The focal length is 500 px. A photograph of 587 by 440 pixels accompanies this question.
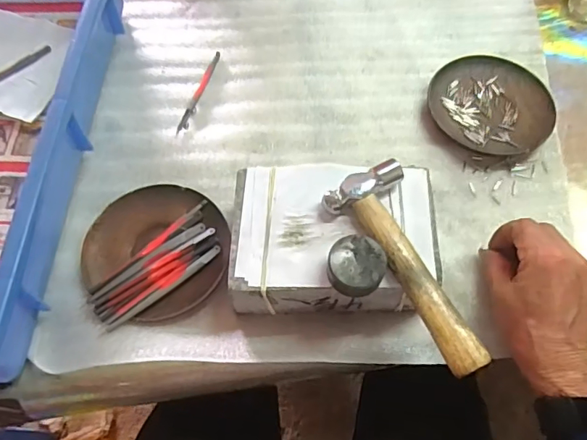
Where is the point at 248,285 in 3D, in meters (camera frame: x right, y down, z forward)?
(-0.030, 0.045, 0.343)

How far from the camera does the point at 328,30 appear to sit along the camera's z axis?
527 millimetres

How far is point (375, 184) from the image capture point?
14.07 inches

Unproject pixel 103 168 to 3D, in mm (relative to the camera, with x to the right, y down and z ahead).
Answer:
(-171, -46, 453)

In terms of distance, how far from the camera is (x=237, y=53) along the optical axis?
1.685ft

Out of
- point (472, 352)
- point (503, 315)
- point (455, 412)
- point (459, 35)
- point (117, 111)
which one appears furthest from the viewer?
point (459, 35)

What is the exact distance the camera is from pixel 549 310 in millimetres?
328

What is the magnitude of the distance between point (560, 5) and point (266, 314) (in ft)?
1.563

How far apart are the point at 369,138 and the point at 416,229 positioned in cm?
13.7

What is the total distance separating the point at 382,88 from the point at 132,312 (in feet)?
1.014

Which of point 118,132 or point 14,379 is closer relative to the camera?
point 14,379

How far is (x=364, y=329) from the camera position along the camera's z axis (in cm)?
38.4

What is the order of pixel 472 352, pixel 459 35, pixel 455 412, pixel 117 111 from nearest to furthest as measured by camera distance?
1. pixel 472 352
2. pixel 455 412
3. pixel 117 111
4. pixel 459 35

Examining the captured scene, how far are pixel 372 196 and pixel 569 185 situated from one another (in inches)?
8.33

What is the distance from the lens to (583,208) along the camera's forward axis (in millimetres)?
440

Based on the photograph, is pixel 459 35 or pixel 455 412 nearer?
pixel 455 412

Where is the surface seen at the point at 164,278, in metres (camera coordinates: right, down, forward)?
(-0.099, 0.045, 0.385)

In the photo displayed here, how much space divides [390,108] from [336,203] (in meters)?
0.170

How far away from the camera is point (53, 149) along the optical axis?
37.6cm

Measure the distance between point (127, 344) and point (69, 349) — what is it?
0.146 feet

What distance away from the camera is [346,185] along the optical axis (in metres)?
0.355

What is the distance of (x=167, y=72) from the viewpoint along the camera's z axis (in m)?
0.504

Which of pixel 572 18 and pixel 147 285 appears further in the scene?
pixel 572 18
